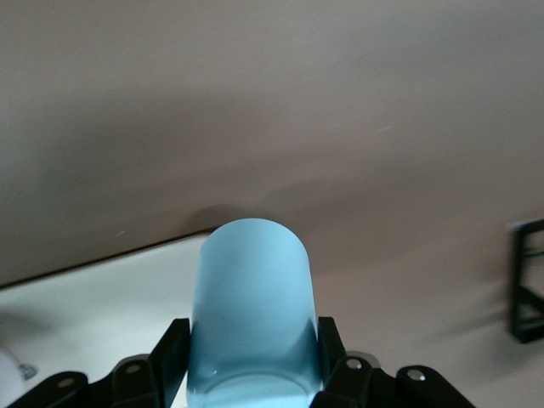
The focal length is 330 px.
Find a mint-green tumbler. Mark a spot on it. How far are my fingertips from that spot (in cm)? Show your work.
Where the fingertips would meet: pixel (253, 332), depth ~ 16.4 cm
Mint-green tumbler: pixel (253, 359), depth ~ 12.6 cm
Forward = object depth - fingertip depth = 12.6 - 16.4 = -3.8 cm
Right of the fingertips ~ 0.2 cm
Down from the fingertips ~ -0.4 cm
Total distance = sqrt(forward**2 + right**2 + down**2) = sqrt((-3.8)**2 + 0.2**2 + (-0.4)**2) = 3.8 cm
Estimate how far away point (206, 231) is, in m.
0.244
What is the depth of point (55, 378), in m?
0.104
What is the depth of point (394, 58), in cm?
22.0
